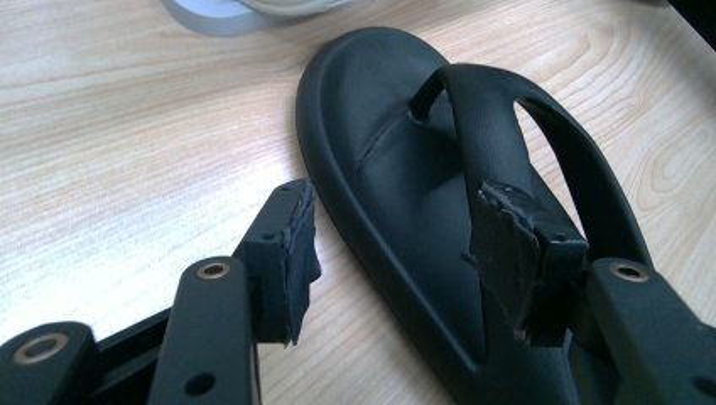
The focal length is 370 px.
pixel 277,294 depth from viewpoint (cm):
8
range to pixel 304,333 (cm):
15
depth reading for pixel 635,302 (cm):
6
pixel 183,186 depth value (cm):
15
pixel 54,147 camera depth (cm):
14
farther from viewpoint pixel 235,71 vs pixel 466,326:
pixel 235,71
